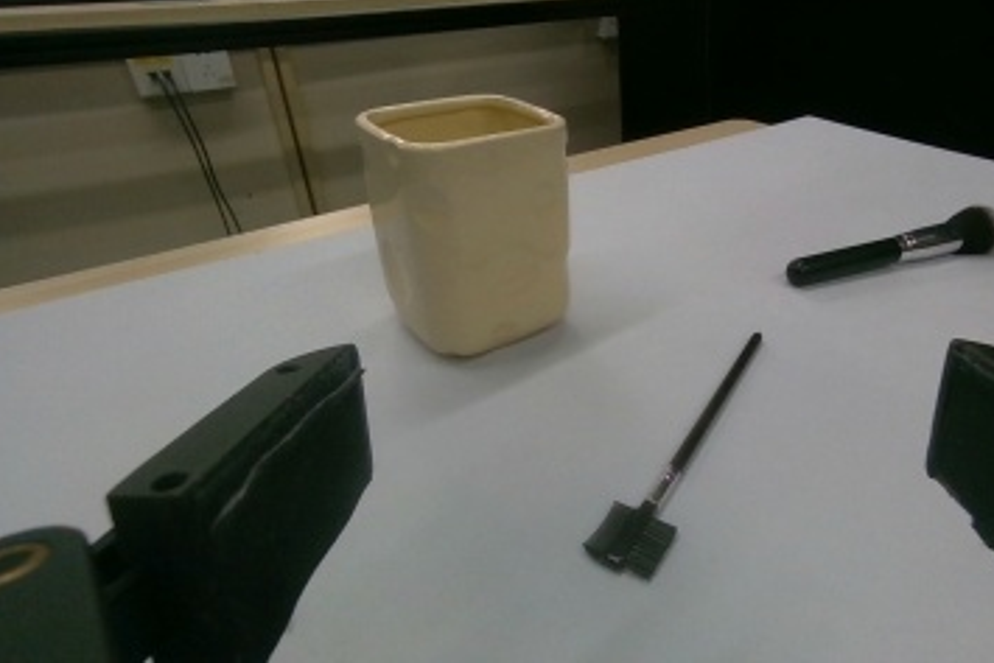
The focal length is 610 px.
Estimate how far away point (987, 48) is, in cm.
96.1
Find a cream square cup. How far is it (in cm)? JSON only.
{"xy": [471, 219], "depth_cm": 26.3}
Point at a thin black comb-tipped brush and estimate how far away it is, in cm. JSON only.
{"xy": [684, 457], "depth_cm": 24.6}
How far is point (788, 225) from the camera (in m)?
0.448
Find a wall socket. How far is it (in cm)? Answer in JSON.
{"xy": [180, 76], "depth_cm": 115.7}
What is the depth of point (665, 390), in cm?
28.6
